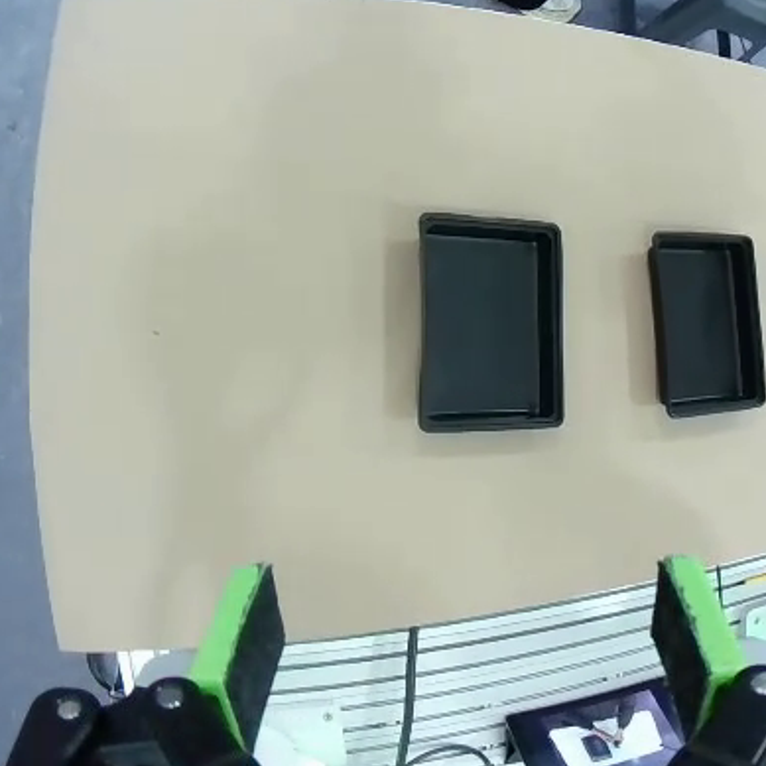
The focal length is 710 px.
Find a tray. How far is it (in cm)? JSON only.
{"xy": [491, 373], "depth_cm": 65.3}
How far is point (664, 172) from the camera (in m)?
0.733
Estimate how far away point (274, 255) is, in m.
0.588
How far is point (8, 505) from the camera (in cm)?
122.6
